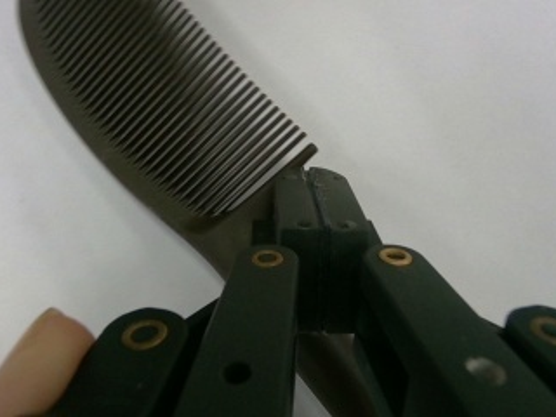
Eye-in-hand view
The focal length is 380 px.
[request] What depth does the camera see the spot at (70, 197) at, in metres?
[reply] Around 0.123 meters.
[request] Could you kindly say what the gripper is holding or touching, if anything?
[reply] A dark comb, near its handle.
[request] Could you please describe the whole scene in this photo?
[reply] A dark gripper with brass-coloured rings at its joints is closed over a dark, fine-toothed comb. The comb lies diagonally against a plain, pale surface. A fingertip is partly visible at the lower left edge.
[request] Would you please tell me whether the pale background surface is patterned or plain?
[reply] The pale surface looks plain, with no visible pattern.
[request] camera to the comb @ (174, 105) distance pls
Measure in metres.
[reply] Depth: 0.100 meters.
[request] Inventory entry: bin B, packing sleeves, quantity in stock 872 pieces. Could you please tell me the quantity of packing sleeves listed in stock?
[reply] The entry lists 872 pieces in stock.
